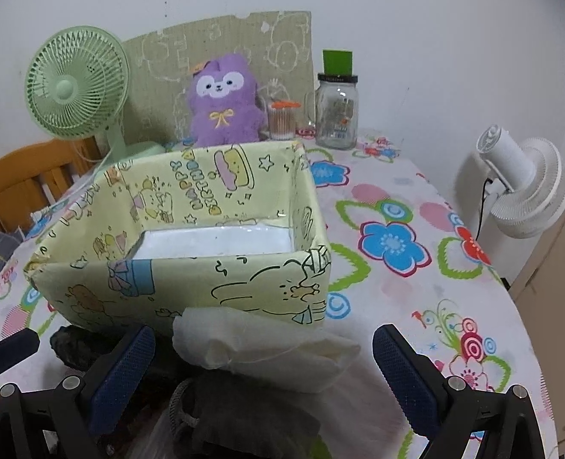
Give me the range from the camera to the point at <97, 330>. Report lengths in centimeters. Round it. Estimated at 14 cm.
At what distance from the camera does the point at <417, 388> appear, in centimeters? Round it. 7 cm.
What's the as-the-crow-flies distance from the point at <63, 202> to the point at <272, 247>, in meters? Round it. About 0.46 m.
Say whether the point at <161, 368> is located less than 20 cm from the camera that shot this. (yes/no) Yes
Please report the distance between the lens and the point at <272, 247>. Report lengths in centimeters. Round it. About 25 cm from the camera.
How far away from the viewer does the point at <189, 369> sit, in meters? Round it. Around 0.12 m.
